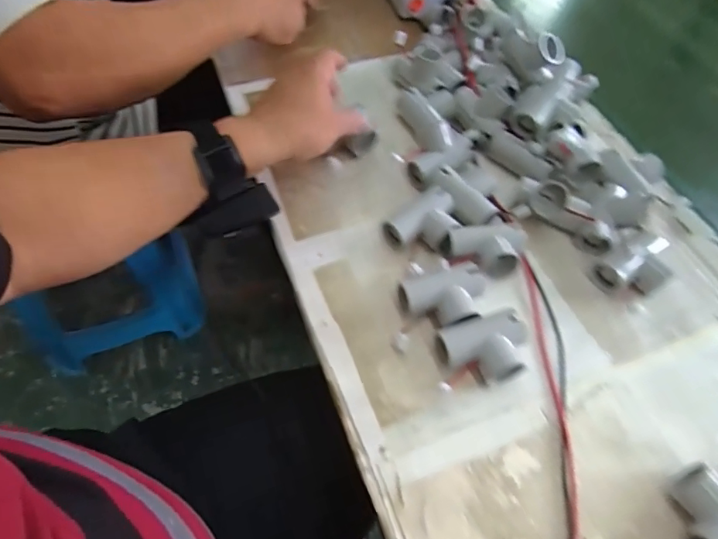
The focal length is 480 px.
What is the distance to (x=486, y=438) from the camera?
379 millimetres

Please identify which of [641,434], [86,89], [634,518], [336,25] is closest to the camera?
[634,518]

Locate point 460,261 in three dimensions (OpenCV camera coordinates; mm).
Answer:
(97, -8, 451)

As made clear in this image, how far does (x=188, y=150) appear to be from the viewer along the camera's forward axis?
1.311ft

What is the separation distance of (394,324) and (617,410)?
0.651 feet

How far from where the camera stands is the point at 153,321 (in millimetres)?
1142

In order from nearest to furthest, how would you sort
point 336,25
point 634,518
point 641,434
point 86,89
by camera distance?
point 634,518 → point 641,434 → point 86,89 → point 336,25

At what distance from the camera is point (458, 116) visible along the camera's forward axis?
0.59 m

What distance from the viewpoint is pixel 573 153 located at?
0.50 m

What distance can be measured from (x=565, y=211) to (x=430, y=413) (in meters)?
0.24

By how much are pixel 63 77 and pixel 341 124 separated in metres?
0.25

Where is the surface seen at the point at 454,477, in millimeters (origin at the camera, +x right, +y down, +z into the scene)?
(73, 159, 363)

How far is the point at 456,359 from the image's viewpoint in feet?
1.32

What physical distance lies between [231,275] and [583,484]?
112.6cm

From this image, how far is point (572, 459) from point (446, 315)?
14.7 centimetres

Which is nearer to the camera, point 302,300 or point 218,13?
point 302,300

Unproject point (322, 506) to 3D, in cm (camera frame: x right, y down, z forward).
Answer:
(-3.7, 23.7, 47.5)

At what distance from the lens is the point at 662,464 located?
0.37m

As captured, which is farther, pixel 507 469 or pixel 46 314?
pixel 46 314

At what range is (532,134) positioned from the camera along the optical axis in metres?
0.54

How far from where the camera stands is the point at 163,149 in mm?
393

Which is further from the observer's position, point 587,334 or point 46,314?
point 46,314
